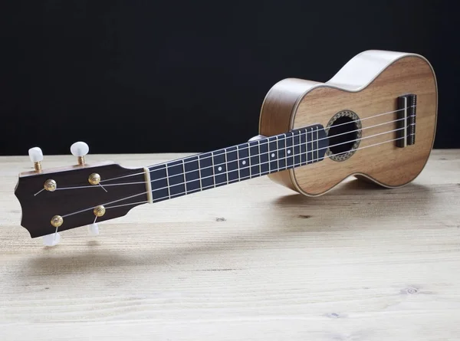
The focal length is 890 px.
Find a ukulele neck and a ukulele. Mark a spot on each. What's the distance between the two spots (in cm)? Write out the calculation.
Ukulele neck: at (236, 162), depth ~ 97.6 cm
Ukulele: at (284, 149), depth ~ 100.1 cm
Gap in the image plane ~ 5.6 cm
Depth gap = 100.1 - 97.6 = 2.5 cm
Distance = sqrt(gap in the image plane**2 + depth gap**2) = sqrt(5.6**2 + 2.5**2) = 6.1 cm
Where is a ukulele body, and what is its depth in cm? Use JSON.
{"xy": [369, 116], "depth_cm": 105.9}
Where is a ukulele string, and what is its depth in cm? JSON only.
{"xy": [246, 167], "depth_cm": 98.3}
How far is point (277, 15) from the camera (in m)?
1.311
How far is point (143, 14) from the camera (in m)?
1.290
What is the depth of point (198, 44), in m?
1.315
